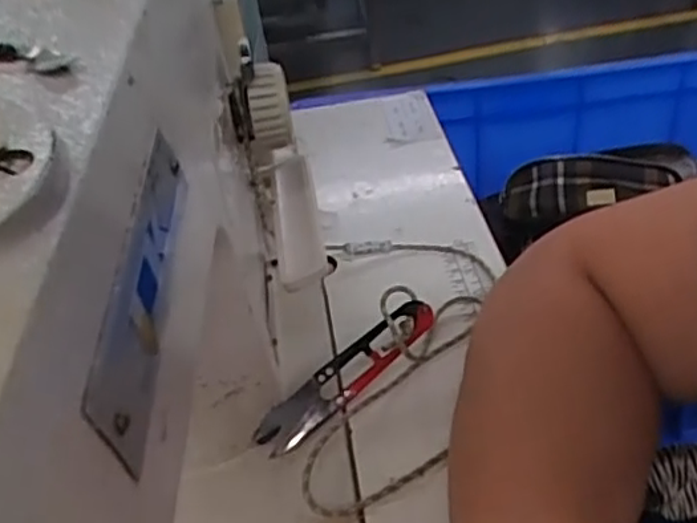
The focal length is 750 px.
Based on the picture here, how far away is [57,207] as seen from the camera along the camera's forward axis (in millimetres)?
156

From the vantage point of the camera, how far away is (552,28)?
2395 mm

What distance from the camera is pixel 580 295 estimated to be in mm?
321

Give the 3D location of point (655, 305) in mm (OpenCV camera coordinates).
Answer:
(129, 19, 310)

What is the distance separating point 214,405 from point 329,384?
0.061m

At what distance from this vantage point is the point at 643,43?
7.875 ft

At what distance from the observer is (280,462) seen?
1.188 ft

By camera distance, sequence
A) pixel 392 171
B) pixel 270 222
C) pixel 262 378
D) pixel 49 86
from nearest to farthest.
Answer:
pixel 49 86, pixel 262 378, pixel 270 222, pixel 392 171

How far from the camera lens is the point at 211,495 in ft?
1.164

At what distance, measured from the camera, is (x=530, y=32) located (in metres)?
2.347

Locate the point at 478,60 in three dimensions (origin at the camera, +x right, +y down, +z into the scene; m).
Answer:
(0.420, -0.650, 2.402)

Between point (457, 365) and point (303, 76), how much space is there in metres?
2.174

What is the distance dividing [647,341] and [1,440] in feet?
0.865

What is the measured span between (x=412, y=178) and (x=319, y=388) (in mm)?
323

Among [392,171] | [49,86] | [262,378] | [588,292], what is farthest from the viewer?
[392,171]

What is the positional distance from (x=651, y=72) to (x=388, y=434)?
59.7 centimetres

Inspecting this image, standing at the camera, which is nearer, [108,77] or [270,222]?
[108,77]

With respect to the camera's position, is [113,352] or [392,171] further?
[392,171]

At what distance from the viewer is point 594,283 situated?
0.321m

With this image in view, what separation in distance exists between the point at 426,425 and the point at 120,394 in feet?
0.788

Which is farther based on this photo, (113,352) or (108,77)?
(108,77)

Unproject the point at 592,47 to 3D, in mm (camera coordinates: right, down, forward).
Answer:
(821, -721, 2481)

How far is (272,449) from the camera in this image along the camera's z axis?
367 mm
